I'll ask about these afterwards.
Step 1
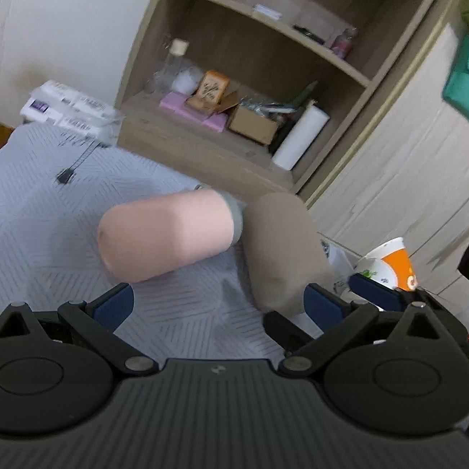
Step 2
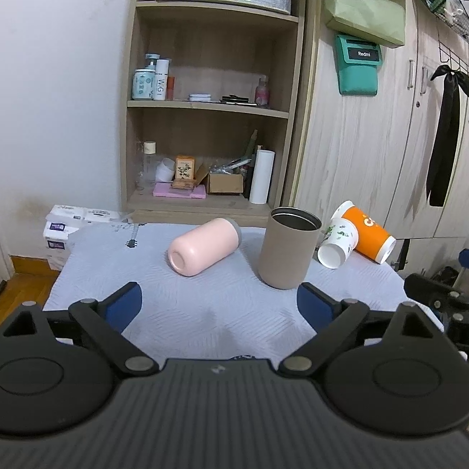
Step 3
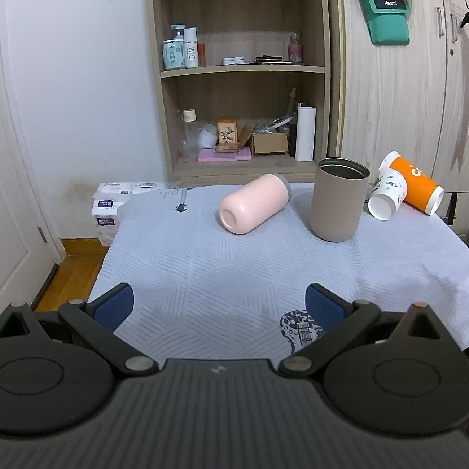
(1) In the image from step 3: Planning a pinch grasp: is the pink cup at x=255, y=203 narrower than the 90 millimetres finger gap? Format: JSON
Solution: {"answer": true}
